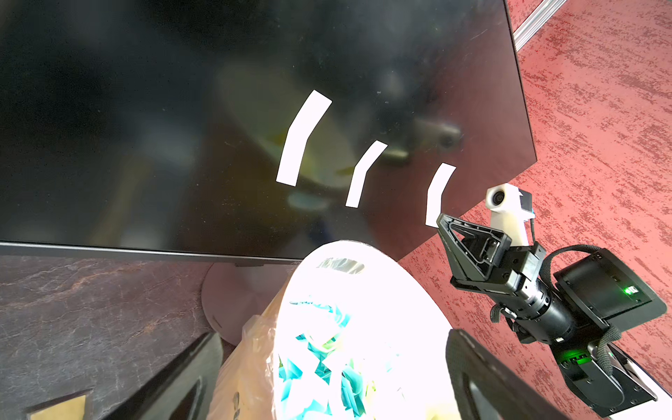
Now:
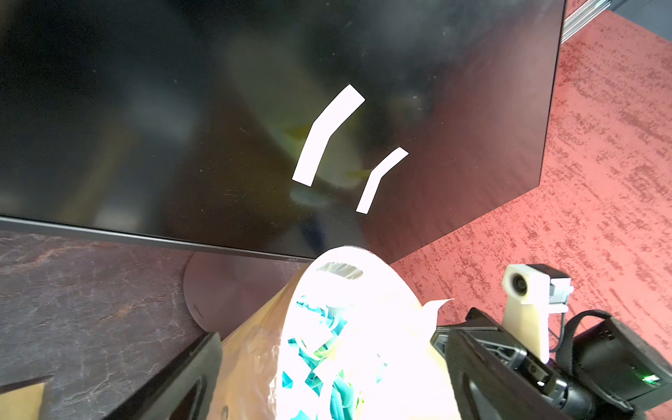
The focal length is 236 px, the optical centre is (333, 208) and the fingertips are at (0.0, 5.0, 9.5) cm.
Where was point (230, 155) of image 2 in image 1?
[222, 168]
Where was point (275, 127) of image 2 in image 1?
[260, 137]
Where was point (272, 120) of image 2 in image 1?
[258, 131]
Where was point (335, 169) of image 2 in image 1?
[321, 169]
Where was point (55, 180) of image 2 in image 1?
[83, 209]
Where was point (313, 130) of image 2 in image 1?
[289, 134]
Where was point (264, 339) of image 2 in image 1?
[262, 325]
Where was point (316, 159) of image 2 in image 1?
[297, 161]
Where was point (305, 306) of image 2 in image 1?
[313, 305]
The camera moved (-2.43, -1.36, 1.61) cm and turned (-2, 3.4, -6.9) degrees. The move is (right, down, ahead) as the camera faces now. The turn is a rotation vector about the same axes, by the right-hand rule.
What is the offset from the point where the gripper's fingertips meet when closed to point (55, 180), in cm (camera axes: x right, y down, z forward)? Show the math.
Match in image 1: (83, 209)
Lens distortion: small, but non-square pixels can throw off triangulation
Estimated depth ≈ 14.7 cm
Right of the camera ≈ -17.4 cm
Down from the camera ≈ -1.6 cm
From the fingertips = (right, down, depth) − fingertips = (-17.4, -1.6, 14.7) − (0.0, 5.0, 9.5) = (-17.4, -6.6, 5.2) cm
Between the fingers? no
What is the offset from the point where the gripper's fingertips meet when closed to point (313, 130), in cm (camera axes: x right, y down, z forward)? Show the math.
Match in image 1: (289, 134)
Lens distortion: small
Without the rotation = (289, 134) rotated by (2, -3.4, 6.9) degrees = (284, 118)
Disparity in x = 284 − 313 = -29 px
Pixels from centre = 284 − 333 = -49 px
Depth = (focal length × move right − pixels from centre × move ahead) / disparity = (236 × (-2.43) − (-49) × 1.61) / (-29) = (-573.48 − (-78.89)) / (-29) = -494.59 / (-29) = 17.1 cm
Right of the camera ≈ -1.5 cm
Down from the camera ≈ -5.3 cm
From the fingertips = (right, down, depth) − fingertips = (-1.5, -5.3, 17.1) − (0.0, 5.0, 9.5) = (-1.5, -10.3, 7.6) cm
Between the fingers? no
